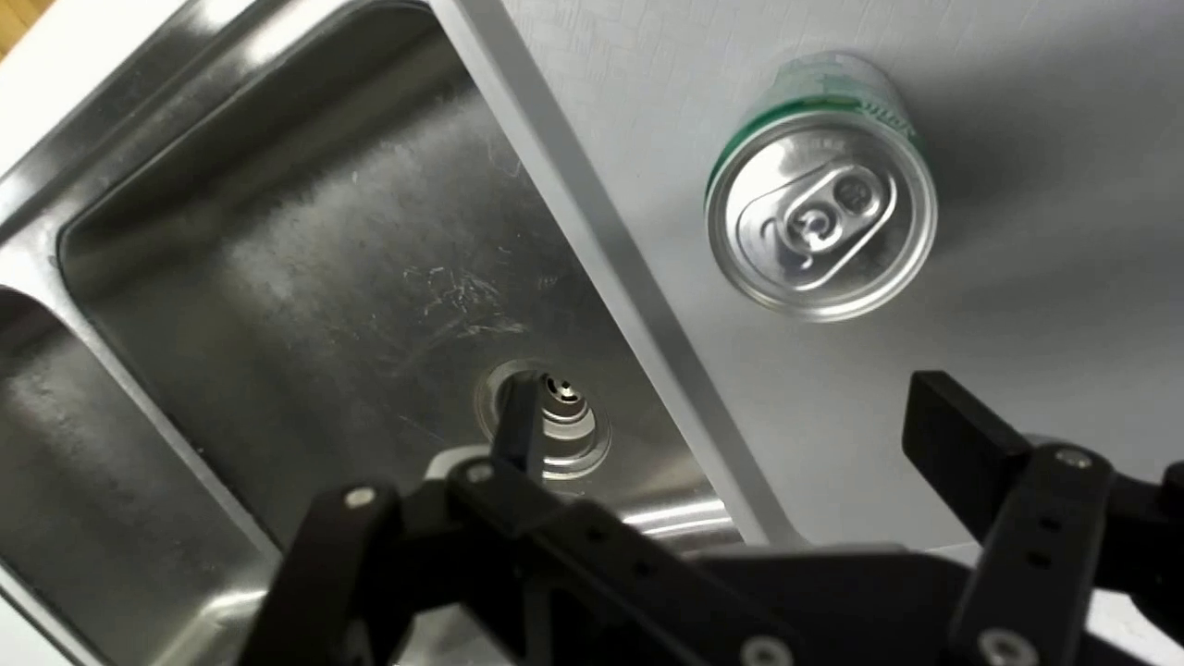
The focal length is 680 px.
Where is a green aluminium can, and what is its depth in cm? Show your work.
Pixel: (820, 206)
Edges: (738, 130), (923, 261)
Apparent size = sqrt((923 - 738)^2 + (261 - 130)^2) = 227 px
True size: about 5.5 cm
Depth = focal length * true size / apparent size = 680 * 5.5 / 227 = 16.5 cm
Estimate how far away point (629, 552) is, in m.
0.09
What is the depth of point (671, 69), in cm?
25.7
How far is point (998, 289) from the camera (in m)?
0.26
